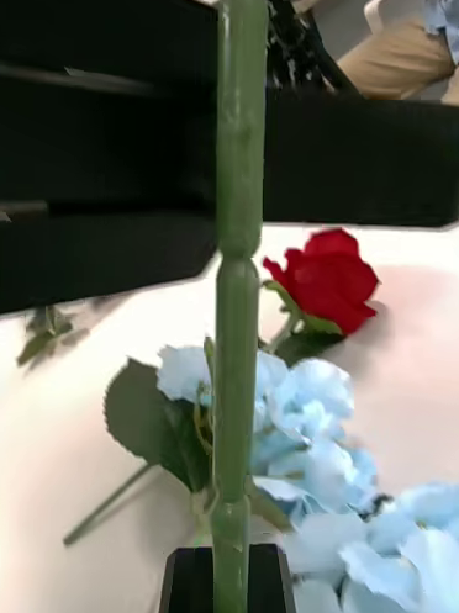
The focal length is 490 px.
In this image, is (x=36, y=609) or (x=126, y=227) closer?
(x=126, y=227)

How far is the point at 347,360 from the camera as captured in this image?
1.192 feet

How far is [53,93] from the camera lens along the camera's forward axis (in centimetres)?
8.6

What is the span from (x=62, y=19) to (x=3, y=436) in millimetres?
519

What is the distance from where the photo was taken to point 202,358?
31.7 cm

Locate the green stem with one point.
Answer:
(237,294)

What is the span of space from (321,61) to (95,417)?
905 millimetres

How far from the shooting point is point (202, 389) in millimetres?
314

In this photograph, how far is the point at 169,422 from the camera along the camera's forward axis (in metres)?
0.320

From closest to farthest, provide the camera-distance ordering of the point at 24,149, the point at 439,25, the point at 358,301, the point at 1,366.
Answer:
the point at 24,149, the point at 358,301, the point at 1,366, the point at 439,25

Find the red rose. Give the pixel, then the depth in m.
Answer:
(325, 278), 0.349 m

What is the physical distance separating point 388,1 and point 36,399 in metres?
1.313

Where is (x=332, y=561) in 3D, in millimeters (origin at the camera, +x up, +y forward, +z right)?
(-88, 165, 36)

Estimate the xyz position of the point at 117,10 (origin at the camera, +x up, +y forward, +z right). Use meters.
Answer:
(0.053, 0.087, -0.020)

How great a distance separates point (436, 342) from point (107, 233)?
11.52 inches

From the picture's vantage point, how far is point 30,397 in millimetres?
544

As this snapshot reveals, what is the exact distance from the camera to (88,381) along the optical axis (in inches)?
20.05

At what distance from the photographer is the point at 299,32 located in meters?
0.947

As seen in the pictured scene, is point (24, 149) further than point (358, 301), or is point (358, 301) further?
point (358, 301)
